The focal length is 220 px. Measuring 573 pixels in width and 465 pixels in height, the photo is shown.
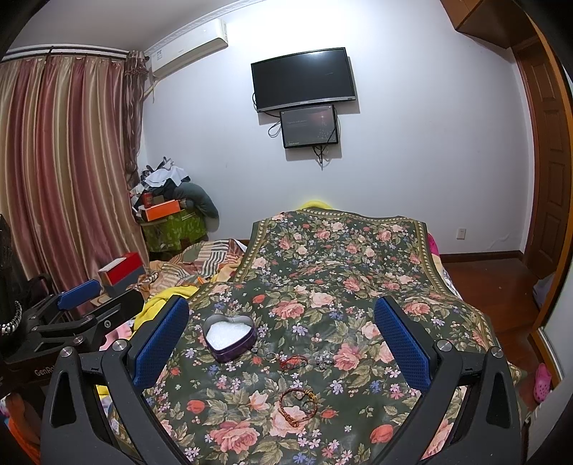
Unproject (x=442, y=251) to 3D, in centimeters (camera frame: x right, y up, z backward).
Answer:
(133.8, -12.8, -146.2)

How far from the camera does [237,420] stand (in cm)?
22.1

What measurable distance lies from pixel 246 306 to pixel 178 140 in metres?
1.893

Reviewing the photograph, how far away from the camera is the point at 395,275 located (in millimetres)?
663

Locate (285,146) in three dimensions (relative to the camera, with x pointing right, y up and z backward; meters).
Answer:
(0.043, 0.642, -1.487)

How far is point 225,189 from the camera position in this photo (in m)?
1.821

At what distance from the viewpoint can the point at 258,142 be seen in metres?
1.598

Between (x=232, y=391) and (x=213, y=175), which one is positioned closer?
(x=232, y=391)

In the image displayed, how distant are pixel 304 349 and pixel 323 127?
4.583ft

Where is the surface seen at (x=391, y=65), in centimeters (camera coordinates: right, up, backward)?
(80.5, 123.0, -108.2)

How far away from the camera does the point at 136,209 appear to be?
1620 millimetres

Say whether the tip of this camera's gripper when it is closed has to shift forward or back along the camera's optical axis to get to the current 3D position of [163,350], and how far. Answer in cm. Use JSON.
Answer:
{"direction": "back", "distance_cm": 5.4}

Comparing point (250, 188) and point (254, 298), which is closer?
point (254, 298)

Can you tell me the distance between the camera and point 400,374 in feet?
0.719

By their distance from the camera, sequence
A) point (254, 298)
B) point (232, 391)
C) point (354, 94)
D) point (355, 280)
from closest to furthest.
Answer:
point (232, 391)
point (254, 298)
point (355, 280)
point (354, 94)

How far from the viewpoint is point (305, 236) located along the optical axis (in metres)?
0.880

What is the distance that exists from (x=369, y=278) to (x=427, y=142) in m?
1.270

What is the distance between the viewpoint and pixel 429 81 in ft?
3.359

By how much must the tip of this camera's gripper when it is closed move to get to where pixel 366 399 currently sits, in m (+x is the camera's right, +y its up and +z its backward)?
(0.110, -0.171, -0.078)

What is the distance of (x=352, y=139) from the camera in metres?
1.392

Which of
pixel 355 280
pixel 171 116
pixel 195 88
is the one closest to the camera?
pixel 355 280

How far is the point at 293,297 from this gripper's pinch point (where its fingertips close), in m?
0.340

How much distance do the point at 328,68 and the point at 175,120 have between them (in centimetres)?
142.6

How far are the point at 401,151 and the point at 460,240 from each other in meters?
0.897

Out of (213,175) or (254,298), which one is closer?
(254,298)

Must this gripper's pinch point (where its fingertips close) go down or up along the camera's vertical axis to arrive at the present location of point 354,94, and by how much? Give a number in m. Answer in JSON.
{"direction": "up", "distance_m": 0.995}

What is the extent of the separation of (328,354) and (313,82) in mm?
1578
